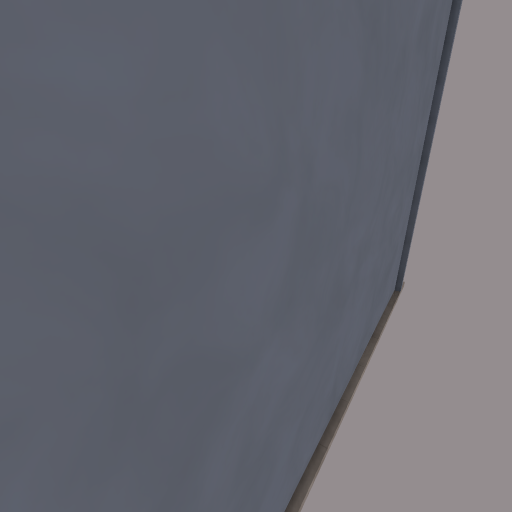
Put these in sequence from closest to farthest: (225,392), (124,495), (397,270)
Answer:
(124,495), (225,392), (397,270)

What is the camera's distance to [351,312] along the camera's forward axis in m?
1.597

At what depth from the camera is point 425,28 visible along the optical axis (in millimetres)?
1520

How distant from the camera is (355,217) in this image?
1.258 metres

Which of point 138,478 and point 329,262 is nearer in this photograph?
point 138,478

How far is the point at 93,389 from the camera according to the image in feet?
1.349

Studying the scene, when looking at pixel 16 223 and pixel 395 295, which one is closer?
pixel 16 223

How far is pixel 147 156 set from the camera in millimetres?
399

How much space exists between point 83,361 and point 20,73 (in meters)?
0.305

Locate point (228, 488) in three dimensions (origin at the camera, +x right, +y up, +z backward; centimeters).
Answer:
(-7.1, -60.3, -83.7)

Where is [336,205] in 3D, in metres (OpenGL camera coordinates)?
(0.259, 0.162, -1.036)

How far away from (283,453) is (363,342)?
3.708 ft

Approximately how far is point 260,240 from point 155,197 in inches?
11.66

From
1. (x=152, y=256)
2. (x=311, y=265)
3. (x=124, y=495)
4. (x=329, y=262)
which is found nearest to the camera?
(x=152, y=256)

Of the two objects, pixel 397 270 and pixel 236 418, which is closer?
pixel 236 418

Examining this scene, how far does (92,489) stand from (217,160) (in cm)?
50.7

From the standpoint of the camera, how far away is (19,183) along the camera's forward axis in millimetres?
292

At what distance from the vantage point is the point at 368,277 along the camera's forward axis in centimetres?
175.4

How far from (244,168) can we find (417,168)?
2.199 m

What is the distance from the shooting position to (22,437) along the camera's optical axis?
1.142 feet

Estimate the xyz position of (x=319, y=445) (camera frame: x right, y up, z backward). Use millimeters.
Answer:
(324, -967, -1646)

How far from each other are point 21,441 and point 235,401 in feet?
1.565

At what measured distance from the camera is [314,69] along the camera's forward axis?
2.314ft
